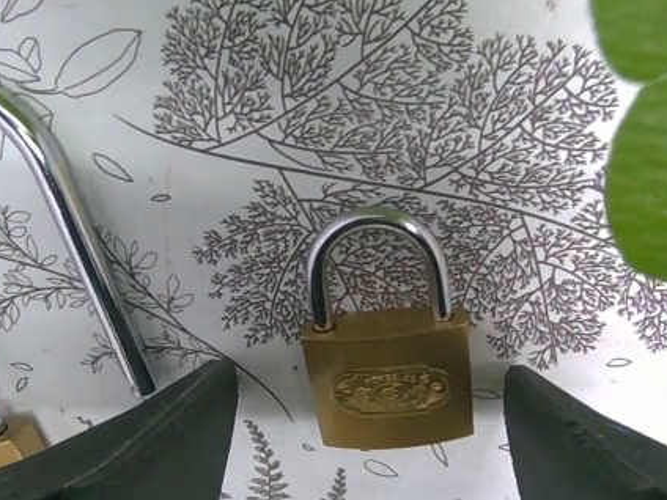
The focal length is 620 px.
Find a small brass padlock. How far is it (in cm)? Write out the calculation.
Position in the image: (390, 378)
Edges: (302, 331), (468, 323)
Size in the image = sqrt((468 - 302)**2 + (331 - 323)**2) = 166 px
Real size ~ 3.8 cm
Depth = focal length * real size / size in the image = 620 * 3.8 / 166 = 14.2 cm
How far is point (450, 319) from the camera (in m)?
0.14
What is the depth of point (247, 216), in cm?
13.2
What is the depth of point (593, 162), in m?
0.13
